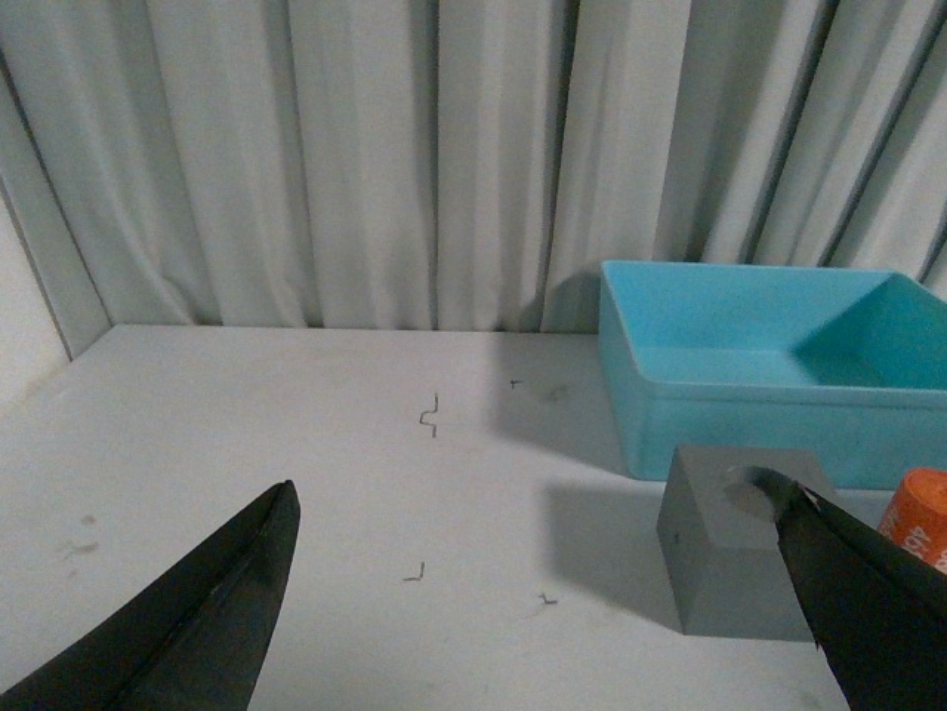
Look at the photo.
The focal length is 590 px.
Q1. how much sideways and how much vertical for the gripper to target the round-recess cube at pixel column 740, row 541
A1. Jog 0.138 metres to the right and 0.175 metres down.

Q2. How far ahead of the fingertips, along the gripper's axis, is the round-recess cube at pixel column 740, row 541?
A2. I'd say 0.153 metres.

